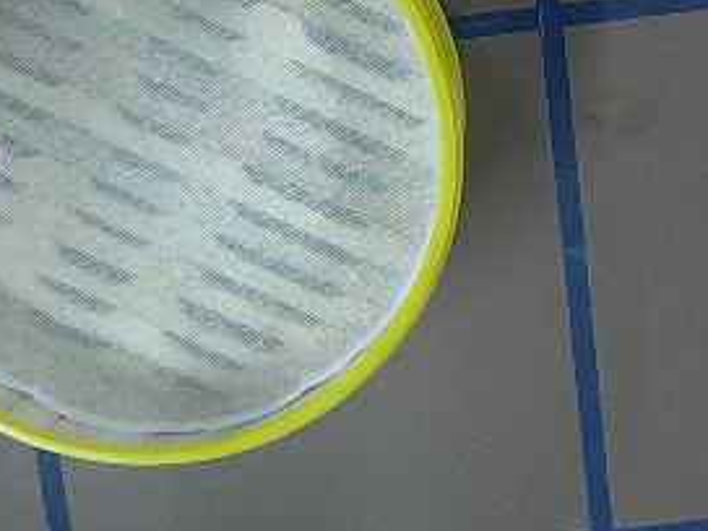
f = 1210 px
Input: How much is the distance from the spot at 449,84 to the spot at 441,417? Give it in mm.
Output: 193 mm
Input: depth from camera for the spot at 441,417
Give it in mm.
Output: 544 mm
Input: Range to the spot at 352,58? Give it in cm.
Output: 42.9 cm
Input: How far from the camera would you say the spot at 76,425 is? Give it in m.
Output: 0.447 m
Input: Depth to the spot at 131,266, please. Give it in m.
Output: 0.455 m
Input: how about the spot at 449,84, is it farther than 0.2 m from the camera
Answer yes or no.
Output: Yes
